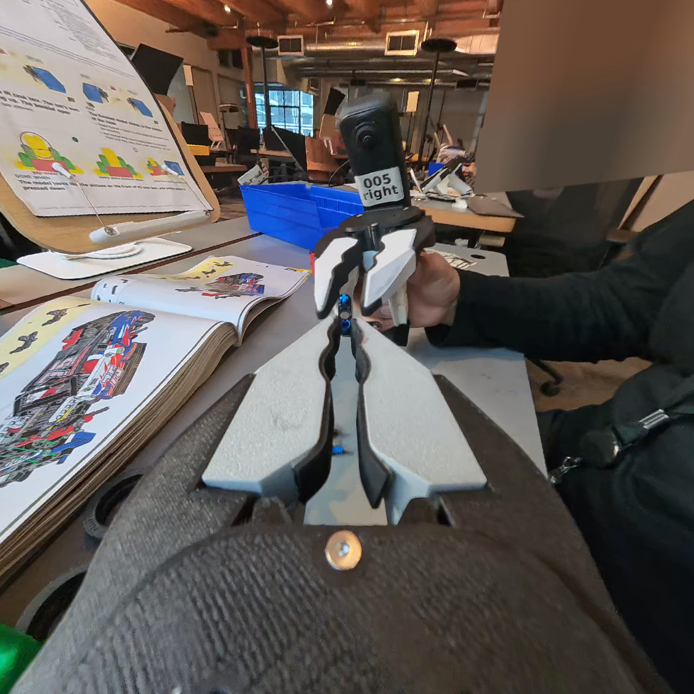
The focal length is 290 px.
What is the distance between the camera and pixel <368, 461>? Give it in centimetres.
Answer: 7.1
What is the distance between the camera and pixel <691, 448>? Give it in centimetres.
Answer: 18.3
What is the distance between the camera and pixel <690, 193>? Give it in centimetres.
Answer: 314.4
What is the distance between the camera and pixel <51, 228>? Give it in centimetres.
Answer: 35.5
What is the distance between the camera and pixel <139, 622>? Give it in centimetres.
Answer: 4.2
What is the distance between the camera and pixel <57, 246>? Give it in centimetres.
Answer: 35.8
